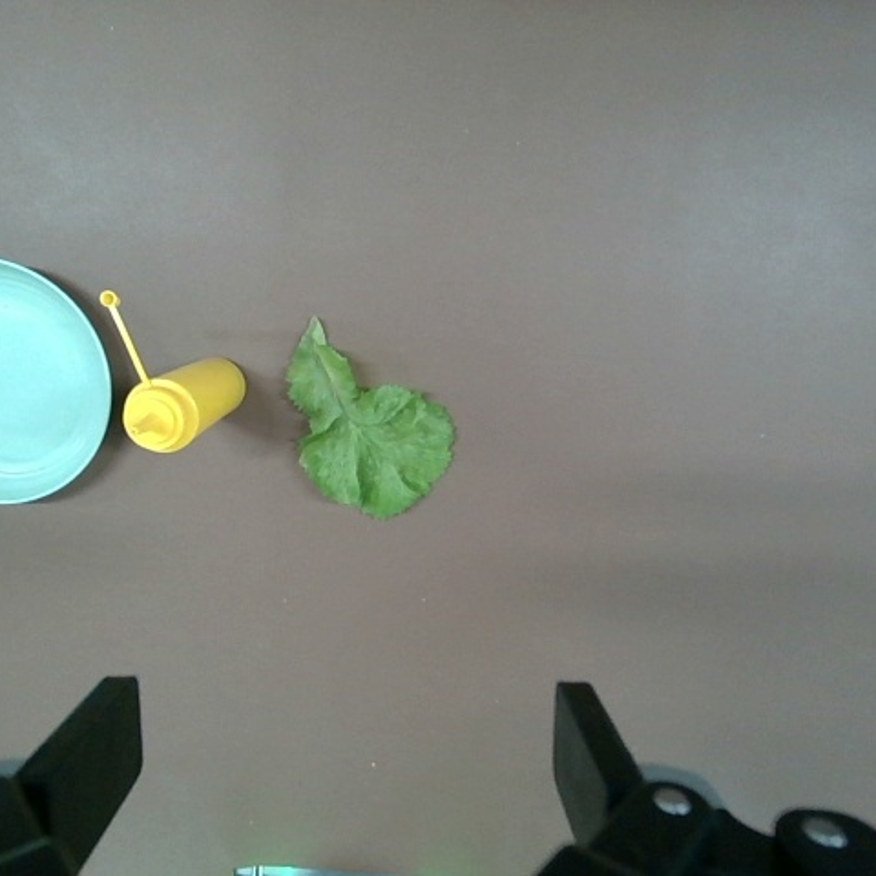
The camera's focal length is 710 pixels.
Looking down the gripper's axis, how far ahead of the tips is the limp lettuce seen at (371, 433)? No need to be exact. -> 41 centimetres
